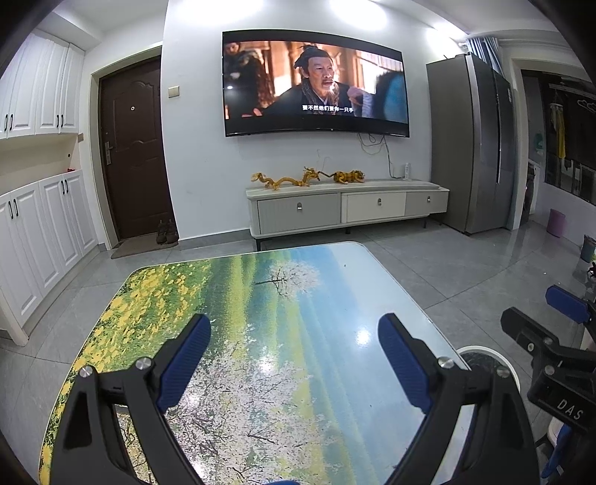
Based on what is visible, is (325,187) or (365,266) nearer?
(365,266)

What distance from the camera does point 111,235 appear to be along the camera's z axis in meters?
1.92

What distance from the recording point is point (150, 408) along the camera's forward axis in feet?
0.15

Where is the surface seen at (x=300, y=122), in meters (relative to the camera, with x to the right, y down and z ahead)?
(0.042, -0.927, 1.467)

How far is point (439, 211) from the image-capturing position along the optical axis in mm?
1834

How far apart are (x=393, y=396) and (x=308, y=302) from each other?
201 mm

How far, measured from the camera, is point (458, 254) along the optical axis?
1.40 m

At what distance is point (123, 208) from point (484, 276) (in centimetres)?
328.5

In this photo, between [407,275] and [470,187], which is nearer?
[407,275]

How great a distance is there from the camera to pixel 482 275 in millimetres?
1117

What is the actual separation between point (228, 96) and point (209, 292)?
1.46 metres

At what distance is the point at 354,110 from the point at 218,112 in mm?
1023

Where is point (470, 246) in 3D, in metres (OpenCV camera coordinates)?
(1.472, -0.039, 1.504)

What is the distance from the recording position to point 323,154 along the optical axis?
167.1 cm

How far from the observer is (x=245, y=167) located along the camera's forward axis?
158.5cm

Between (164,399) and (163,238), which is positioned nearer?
(164,399)

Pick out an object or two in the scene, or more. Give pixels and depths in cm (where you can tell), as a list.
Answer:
- round waste bin [484, 352]
- low table [260, 317]: 33.6 cm
- dark door [130, 149]: 173.9 cm
- grey fridge [472, 149]: 137.7 cm
- wall TV [316, 81]: 134.7 cm
- TV stand [346, 205]: 159.4 cm

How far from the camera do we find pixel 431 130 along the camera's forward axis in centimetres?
178.0
